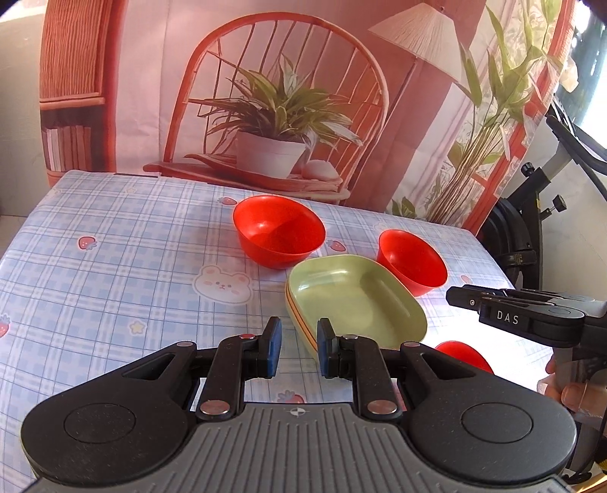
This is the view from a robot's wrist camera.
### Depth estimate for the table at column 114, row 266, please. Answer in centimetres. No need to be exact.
28 centimetres

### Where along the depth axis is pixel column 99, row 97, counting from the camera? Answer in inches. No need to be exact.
15 inches

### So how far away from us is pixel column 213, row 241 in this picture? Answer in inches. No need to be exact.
14 inches

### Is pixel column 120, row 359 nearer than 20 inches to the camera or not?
Yes

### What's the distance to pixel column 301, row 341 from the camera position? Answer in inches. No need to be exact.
11 inches

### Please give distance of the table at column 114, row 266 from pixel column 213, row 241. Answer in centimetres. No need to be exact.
13 centimetres

